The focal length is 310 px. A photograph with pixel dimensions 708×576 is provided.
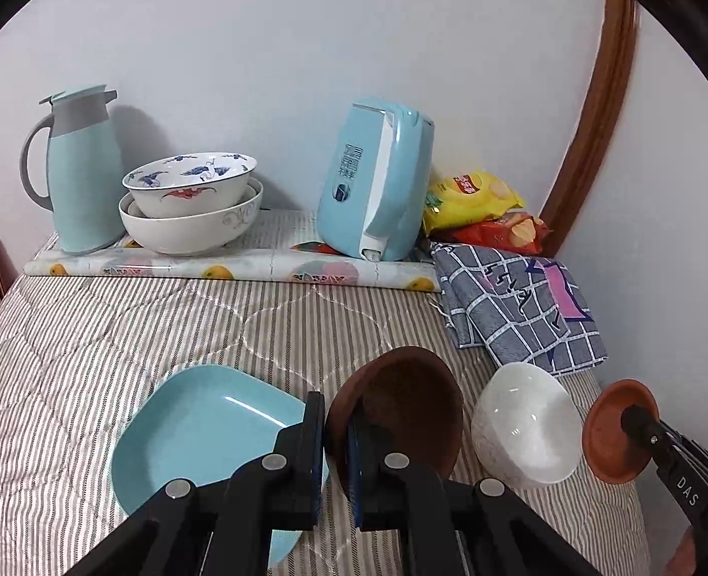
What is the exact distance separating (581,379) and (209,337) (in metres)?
0.492

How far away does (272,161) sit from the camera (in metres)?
0.452

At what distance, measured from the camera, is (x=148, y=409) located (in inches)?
7.02

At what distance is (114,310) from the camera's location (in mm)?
274

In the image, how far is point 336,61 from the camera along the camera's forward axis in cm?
36.6

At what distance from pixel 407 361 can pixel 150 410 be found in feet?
0.626

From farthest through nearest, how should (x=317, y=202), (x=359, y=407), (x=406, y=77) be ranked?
1. (x=317, y=202)
2. (x=406, y=77)
3. (x=359, y=407)

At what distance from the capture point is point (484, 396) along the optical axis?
9.08 inches

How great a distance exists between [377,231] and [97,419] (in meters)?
0.348

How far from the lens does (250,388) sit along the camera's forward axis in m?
0.216

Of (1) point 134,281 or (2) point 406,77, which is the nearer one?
(1) point 134,281

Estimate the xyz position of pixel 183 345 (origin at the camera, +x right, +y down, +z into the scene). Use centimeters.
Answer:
(-16.7, 5.3, 26.7)

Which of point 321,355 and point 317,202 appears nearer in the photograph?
point 321,355

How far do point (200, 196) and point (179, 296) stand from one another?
0.376 ft

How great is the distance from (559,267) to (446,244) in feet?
0.757

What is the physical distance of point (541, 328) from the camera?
1.169 feet

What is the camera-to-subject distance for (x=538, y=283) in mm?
383

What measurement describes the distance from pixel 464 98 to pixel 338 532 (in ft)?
1.935

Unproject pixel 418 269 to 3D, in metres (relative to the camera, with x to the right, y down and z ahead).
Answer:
(0.081, -0.024, 0.385)

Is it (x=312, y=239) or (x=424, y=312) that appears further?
(x=312, y=239)

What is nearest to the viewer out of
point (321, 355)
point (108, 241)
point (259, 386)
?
point (259, 386)

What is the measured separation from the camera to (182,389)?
0.676ft

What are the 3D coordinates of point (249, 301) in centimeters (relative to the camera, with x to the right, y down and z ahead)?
(-11.5, 1.4, 32.8)
